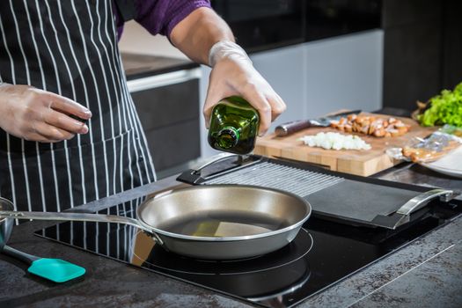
The distance between the lens and the plastic packaging at 426,148 is 2.44 m.
The offset in depth of the chopped onion at 335,142 relative to the transparent plastic glove at 240,84 is 0.43 m.
The depth at the teal silicone spatula at 47,266 is 1.85 m.
